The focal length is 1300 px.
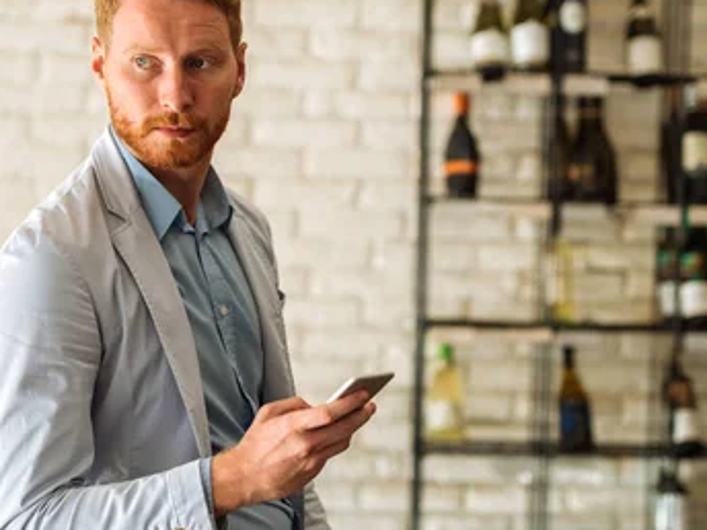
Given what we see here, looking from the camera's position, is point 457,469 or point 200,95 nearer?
point 200,95

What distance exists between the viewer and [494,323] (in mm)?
3216

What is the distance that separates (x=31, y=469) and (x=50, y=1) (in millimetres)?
2195

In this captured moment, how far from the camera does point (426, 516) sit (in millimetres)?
3336

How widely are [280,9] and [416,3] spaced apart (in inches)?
13.5

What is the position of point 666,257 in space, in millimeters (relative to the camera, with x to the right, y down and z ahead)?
(800, -18, 3338)

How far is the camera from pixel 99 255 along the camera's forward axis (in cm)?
130

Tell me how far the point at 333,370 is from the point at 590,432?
67cm

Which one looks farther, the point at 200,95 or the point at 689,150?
the point at 689,150

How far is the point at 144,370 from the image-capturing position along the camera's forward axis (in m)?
1.30

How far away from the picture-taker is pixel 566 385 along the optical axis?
3.35 m

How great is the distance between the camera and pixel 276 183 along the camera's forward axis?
3255mm

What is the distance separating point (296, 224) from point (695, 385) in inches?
44.2

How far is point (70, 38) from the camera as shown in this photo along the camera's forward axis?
3.20 meters

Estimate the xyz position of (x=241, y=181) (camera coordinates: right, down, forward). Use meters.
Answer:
(-0.28, -0.21, 3.24)

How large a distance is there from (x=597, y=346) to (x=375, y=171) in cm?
74

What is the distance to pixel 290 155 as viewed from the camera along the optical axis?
326cm

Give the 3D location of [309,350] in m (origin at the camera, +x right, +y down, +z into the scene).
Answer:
(-0.11, 0.21, 3.26)

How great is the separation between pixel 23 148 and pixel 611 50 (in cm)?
151

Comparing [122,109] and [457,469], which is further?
[457,469]

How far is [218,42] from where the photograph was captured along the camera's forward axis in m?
1.40
